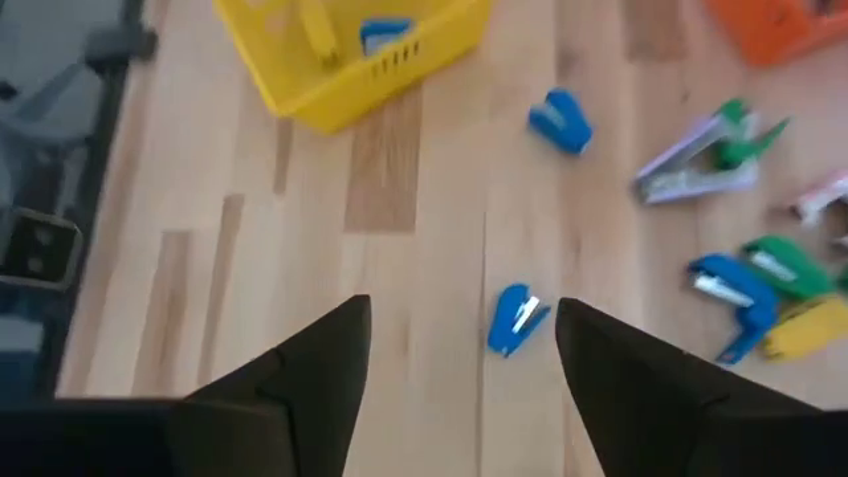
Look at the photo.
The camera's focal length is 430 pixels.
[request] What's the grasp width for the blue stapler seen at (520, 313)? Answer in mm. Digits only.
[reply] 22
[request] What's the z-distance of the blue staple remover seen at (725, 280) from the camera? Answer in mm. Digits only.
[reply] 222
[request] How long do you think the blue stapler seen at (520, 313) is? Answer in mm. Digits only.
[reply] 36
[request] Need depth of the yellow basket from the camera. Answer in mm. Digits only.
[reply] 238
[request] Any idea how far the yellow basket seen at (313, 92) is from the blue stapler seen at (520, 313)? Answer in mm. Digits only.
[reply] 167
